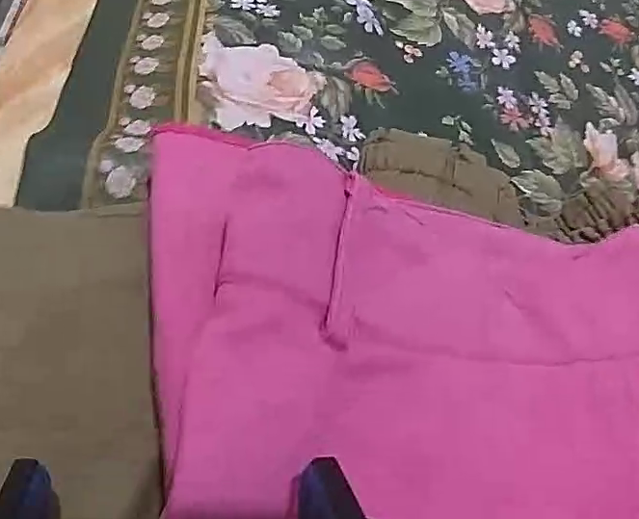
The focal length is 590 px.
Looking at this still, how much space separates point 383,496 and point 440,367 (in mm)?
38

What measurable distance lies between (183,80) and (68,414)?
0.16 m

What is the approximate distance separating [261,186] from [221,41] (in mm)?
126

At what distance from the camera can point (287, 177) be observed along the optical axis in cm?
16.7

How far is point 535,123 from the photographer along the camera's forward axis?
1.023 feet

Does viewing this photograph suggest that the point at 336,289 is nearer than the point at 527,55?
Yes

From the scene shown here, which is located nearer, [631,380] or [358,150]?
[631,380]

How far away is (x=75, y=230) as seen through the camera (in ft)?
0.53

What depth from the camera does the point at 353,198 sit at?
17.0 cm

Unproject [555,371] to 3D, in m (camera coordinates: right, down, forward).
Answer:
(0.068, 0.029, 0.157)

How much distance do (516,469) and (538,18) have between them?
0.983 ft

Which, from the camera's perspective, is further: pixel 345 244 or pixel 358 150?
pixel 358 150

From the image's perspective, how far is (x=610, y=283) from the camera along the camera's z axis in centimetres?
18.3

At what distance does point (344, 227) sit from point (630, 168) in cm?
24.6

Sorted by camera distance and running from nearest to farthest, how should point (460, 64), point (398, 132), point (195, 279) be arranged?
point (195, 279)
point (398, 132)
point (460, 64)

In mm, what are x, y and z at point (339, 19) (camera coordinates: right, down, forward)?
(15, -121, 284)

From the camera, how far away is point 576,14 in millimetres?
345

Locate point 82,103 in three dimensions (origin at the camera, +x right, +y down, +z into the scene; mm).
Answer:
(-98, -69, 233)

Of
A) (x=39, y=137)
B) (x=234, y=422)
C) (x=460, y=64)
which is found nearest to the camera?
(x=234, y=422)

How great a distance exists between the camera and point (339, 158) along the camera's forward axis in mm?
234

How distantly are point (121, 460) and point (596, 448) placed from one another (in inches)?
5.02

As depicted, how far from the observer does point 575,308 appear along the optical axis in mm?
171

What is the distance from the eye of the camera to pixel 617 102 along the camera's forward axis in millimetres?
332
